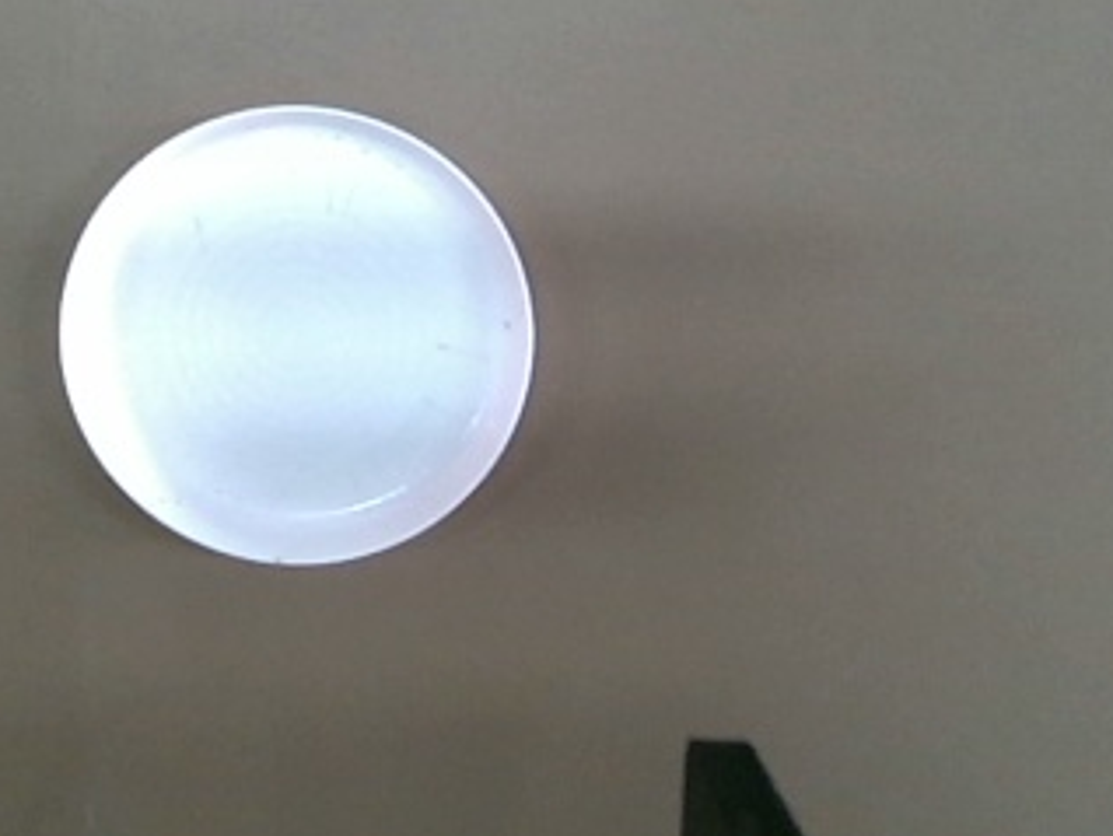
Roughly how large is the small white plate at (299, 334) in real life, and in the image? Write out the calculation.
Actual span ~ 18.5 cm
Edge pixels: (131, 169), (460, 498)
Apparent span = sqrt((460 - 131)**2 + (498 - 169)**2) = 465 px
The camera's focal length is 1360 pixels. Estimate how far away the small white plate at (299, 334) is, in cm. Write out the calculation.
Distance from the camera = focal length * actual span / apparent span = 1360 * 18.5 / 465 = 54.1 cm
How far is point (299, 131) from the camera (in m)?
0.528
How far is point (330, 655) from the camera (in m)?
0.576
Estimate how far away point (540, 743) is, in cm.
58.5
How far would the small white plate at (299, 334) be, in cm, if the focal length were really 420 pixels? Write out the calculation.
Distance from the camera = focal length * actual span / apparent span = 420 * 18.5 / 465 = 16.7 cm
